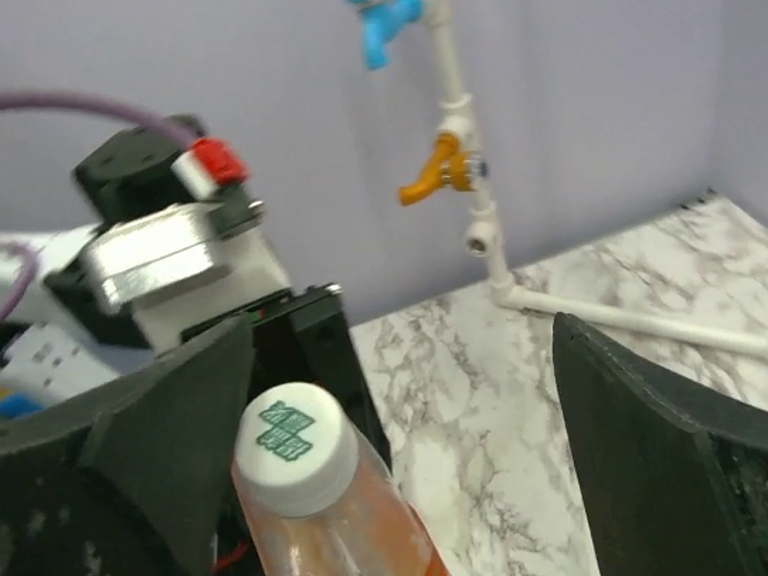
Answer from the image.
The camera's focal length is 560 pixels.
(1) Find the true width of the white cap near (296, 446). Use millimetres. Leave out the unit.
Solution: 30
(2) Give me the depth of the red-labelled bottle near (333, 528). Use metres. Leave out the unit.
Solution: 0.158
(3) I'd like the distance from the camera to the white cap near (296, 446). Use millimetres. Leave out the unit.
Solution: 146
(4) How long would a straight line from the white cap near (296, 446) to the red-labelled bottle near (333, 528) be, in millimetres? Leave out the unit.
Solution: 31
